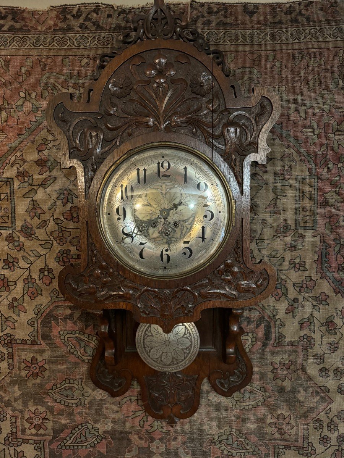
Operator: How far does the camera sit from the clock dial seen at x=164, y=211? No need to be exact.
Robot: About 0.78 m.
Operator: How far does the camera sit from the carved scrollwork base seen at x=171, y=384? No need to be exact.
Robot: About 0.89 m.
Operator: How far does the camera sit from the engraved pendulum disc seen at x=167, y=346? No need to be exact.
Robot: About 0.85 m.
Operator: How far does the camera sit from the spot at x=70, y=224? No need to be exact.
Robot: About 0.91 m.
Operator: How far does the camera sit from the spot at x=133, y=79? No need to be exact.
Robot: About 0.77 m.
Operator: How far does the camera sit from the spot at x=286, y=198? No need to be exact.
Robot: About 0.89 m.
